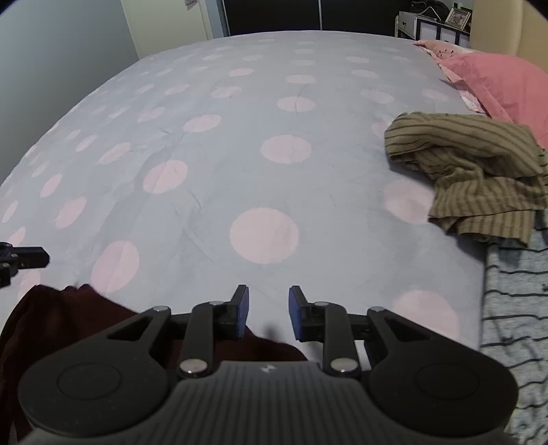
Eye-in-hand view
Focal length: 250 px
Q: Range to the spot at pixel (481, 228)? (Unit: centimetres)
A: 18.9cm
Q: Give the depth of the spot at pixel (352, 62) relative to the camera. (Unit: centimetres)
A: 59.6cm
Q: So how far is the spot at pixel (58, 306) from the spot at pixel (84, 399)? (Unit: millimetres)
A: 276mm
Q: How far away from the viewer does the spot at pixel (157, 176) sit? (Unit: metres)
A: 0.351m
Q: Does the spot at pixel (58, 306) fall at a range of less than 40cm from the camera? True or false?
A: true
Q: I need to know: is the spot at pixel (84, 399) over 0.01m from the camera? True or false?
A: true
